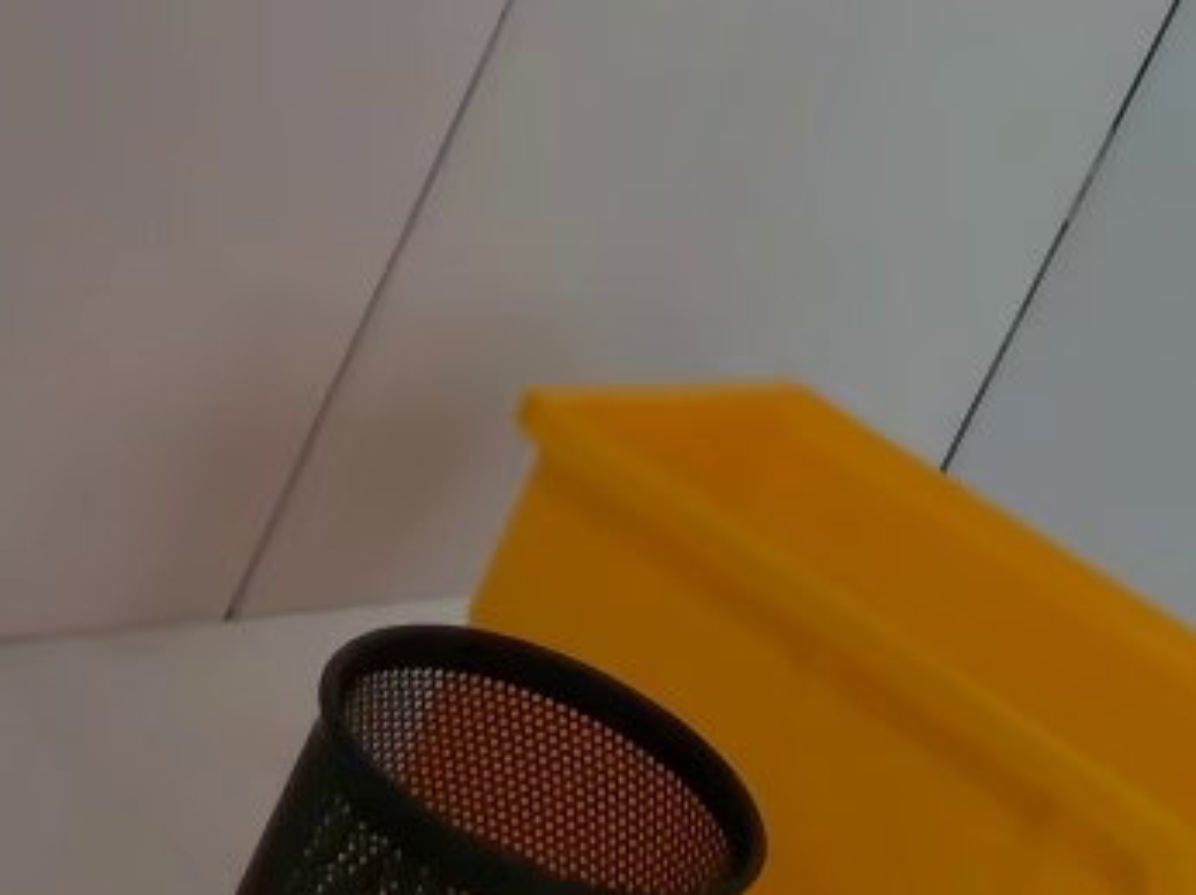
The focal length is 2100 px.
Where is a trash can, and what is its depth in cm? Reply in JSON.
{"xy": [444, 869], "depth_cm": 33.0}
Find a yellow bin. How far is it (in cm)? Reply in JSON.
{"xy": [1017, 782], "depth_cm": 44.0}
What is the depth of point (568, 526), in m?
0.494
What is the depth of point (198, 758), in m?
0.519
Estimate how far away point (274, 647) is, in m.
0.588
